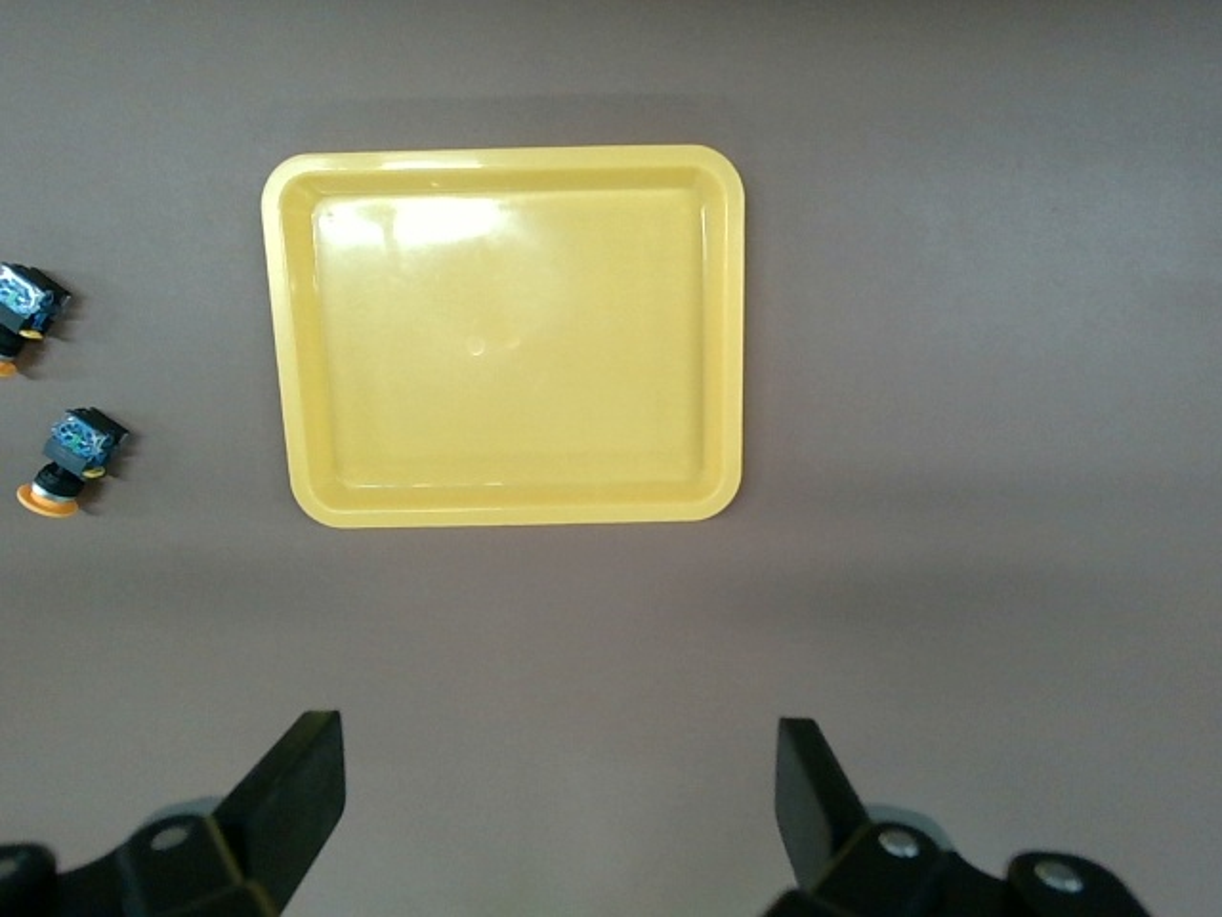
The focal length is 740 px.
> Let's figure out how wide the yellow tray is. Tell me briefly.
Around 33.4 centimeters across.
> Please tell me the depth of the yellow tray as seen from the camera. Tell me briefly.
55.2 centimeters.
